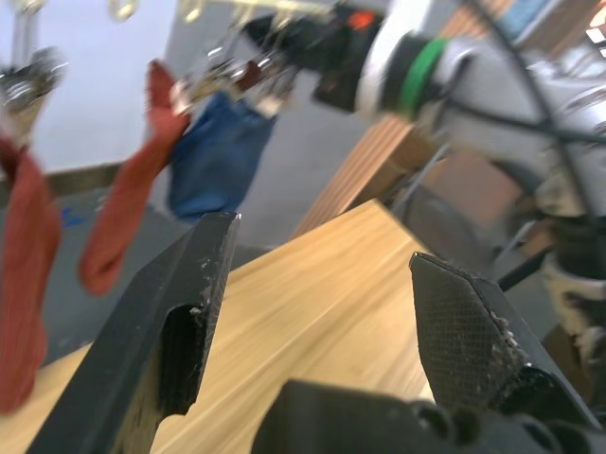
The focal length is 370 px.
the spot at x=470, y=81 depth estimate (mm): 222
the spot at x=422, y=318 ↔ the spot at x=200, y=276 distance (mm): 58
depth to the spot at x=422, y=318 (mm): 95
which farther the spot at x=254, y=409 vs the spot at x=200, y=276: spot at x=254, y=409
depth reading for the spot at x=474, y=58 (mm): 218
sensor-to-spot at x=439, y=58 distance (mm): 224
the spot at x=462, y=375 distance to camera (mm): 74
